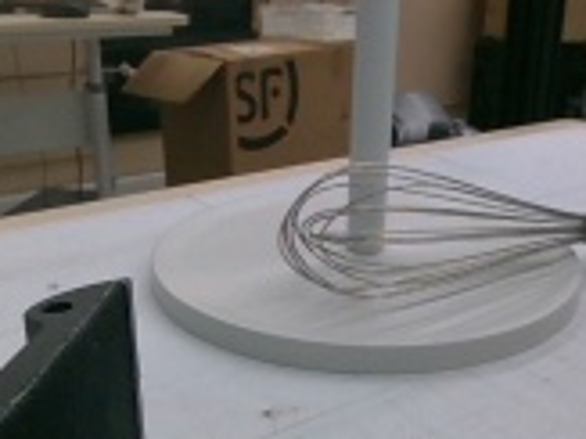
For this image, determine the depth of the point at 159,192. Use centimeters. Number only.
51.5
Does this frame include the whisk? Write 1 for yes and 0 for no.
1
